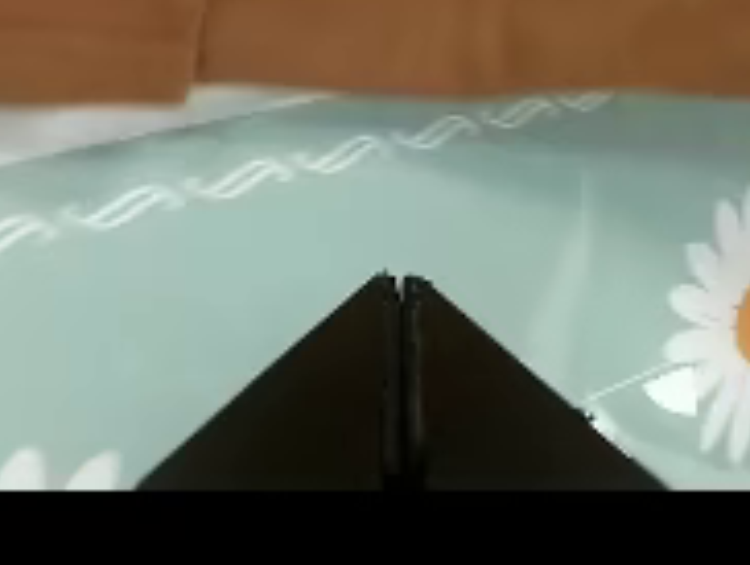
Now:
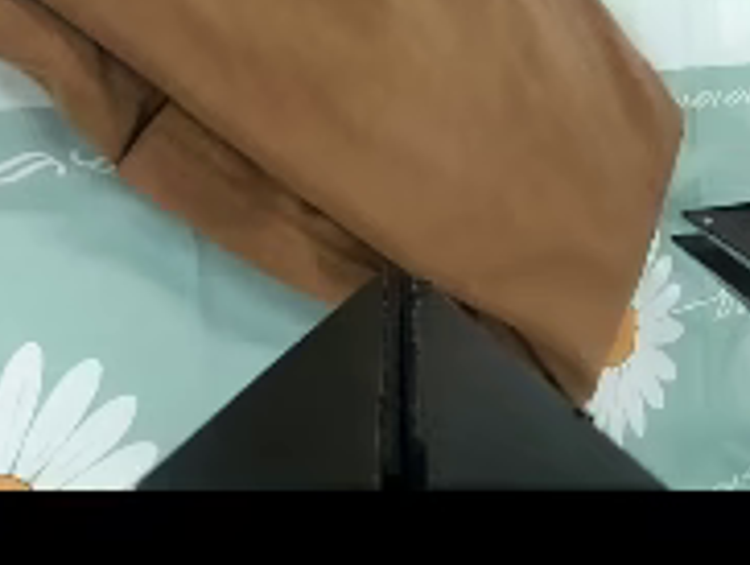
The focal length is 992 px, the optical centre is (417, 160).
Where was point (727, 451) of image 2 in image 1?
out of view
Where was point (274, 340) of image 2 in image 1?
hidden
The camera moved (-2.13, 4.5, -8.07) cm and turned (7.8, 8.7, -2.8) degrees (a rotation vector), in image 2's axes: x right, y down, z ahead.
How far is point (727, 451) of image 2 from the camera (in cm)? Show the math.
Same point in image 1: out of view, so can't triangulate
Depth ≈ 56.5 cm
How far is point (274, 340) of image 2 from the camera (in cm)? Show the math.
Same point in image 1: hidden, so can't triangulate
Depth ≈ 37.1 cm
